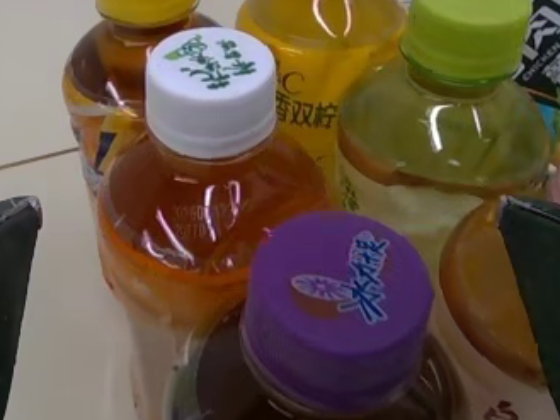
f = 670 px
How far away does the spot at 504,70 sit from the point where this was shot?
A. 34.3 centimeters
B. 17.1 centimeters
B

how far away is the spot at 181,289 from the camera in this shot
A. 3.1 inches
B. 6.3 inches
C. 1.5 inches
B

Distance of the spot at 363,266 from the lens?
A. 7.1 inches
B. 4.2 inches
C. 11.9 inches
B

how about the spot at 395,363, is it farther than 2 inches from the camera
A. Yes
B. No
A

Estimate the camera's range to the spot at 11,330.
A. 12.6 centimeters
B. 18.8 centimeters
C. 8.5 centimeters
C

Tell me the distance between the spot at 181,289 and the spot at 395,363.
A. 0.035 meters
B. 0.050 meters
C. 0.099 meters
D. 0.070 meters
D

